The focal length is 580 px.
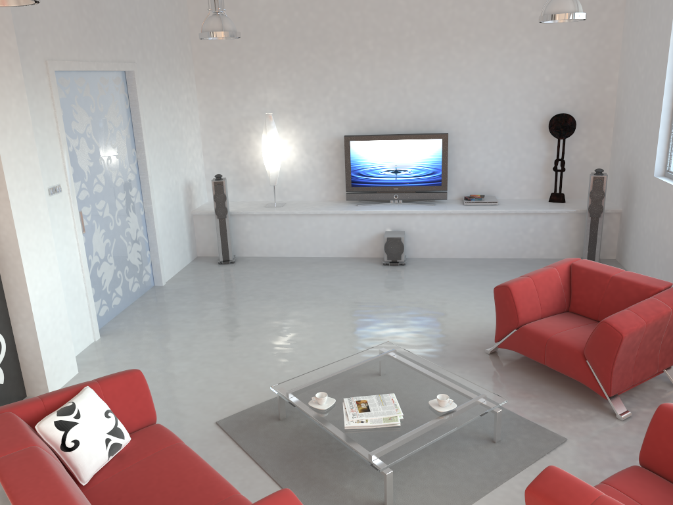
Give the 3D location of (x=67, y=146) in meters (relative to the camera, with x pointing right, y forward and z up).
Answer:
(-2.36, 5.10, 0.92)

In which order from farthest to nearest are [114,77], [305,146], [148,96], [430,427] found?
[305,146] → [148,96] → [114,77] → [430,427]

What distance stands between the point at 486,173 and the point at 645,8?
2.56 m

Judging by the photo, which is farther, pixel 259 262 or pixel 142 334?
pixel 259 262

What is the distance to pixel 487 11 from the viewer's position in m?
7.24

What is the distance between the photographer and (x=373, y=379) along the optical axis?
161 inches

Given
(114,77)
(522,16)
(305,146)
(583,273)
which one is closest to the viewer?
(583,273)

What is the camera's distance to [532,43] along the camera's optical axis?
728 centimetres

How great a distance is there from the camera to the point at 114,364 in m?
5.09

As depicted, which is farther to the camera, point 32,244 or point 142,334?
point 142,334

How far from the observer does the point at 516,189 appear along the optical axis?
7835mm

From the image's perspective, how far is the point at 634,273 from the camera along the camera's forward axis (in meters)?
4.65

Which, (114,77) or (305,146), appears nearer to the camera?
(114,77)

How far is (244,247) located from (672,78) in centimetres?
536

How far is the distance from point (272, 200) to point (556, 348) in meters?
4.99

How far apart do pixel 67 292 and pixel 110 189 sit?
1.33 meters

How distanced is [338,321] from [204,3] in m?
4.75

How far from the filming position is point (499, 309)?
4769mm

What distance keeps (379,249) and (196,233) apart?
8.30 ft

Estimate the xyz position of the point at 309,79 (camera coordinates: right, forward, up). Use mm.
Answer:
(-364, 7788, 2314)

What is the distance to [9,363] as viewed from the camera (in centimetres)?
443

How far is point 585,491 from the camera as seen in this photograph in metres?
2.37

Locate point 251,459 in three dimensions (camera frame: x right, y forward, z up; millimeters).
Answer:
(-549, 3756, -1332)
